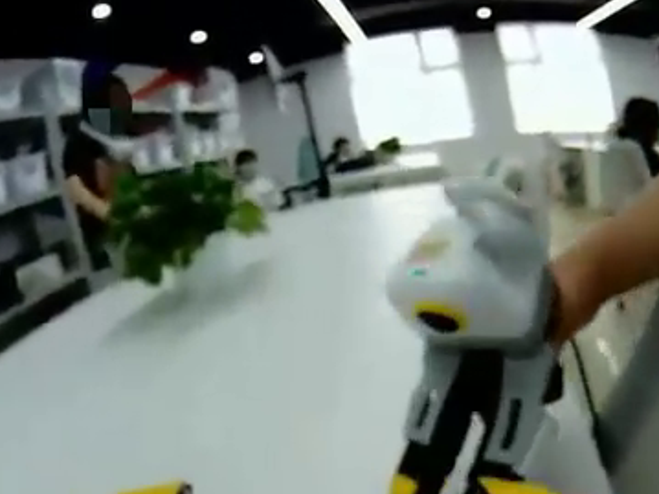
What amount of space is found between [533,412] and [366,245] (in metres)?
0.786

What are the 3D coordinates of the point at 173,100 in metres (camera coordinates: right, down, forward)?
(-1.382, -1.370, 3.176)

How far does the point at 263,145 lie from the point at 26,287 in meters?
3.798

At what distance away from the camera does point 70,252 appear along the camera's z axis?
250.1 cm

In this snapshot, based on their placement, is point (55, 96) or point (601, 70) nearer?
point (55, 96)

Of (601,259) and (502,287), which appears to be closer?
(502,287)

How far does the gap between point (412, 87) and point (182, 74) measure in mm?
2816

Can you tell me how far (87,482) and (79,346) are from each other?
469 mm

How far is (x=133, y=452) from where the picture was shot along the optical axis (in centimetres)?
33.0

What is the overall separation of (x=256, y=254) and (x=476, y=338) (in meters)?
0.948

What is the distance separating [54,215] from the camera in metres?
2.371

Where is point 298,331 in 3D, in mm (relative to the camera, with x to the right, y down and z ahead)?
(-45, 120, 549)

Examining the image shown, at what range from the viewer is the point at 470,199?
0.172 m

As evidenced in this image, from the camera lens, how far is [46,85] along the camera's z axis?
6.280ft

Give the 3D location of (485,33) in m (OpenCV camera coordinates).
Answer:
(2.017, -2.877, 4.327)

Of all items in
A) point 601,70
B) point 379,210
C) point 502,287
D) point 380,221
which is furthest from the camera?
point 601,70

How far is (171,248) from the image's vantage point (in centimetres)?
71.4

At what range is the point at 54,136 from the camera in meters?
1.912

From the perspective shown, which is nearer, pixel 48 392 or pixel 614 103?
pixel 48 392

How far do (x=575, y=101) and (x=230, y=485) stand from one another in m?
5.528

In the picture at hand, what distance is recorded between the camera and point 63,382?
0.514 metres

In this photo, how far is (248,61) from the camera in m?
4.955

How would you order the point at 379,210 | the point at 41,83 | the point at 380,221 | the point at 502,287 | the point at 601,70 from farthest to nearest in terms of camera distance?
the point at 601,70 > the point at 41,83 > the point at 379,210 > the point at 380,221 > the point at 502,287
